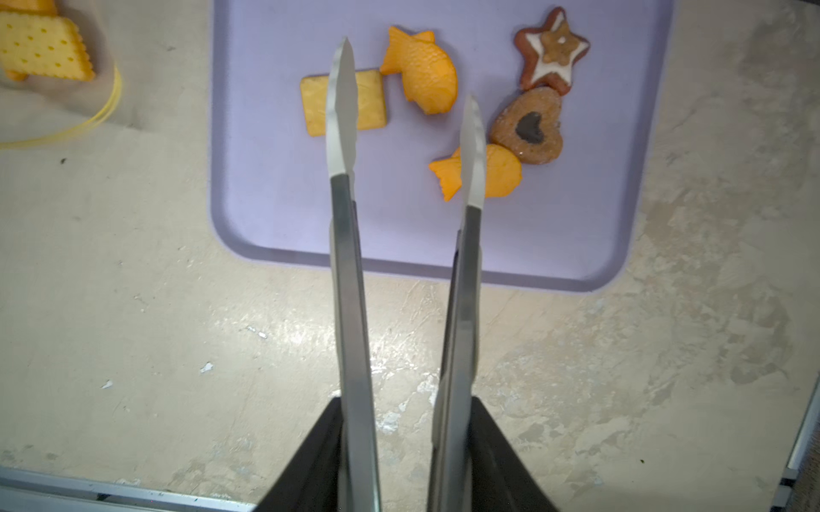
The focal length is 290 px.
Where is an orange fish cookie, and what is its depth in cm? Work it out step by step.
Position in the image: (414, 57)
Edges: (389, 34), (454, 102)
Apparent span = sqrt((454 - 389)^2 + (102 - 34)^2) = 94 px
Physical span: about 6.3 cm
Depth = focal length * physical span / apparent span = 290 * 6.3 / 94 = 19.4 cm
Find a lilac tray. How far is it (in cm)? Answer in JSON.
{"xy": [556, 231], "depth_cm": 22.7}
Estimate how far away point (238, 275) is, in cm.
22.6
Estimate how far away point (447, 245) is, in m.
0.226
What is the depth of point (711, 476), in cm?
26.1
